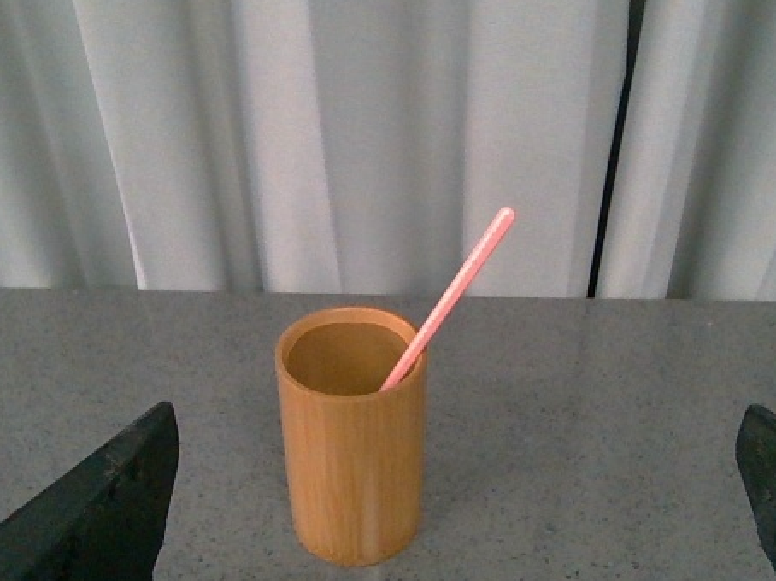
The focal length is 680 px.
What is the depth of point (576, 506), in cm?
43.0
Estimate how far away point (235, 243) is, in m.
0.674
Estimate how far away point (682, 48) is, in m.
0.515
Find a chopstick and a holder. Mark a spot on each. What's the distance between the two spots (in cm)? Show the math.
Chopstick: pixel (445, 299), depth ≈ 33.7 cm
Holder: pixel (351, 441), depth ≈ 33.7 cm
Offset across the image ≈ 8.4 cm
Depth offset = 33.7 - 33.7 = 0.0 cm
Straight-line distance = sqrt(offset across the image^2 + depth offset^2) = sqrt(8.4^2 + 0.0^2) = 8.4 cm
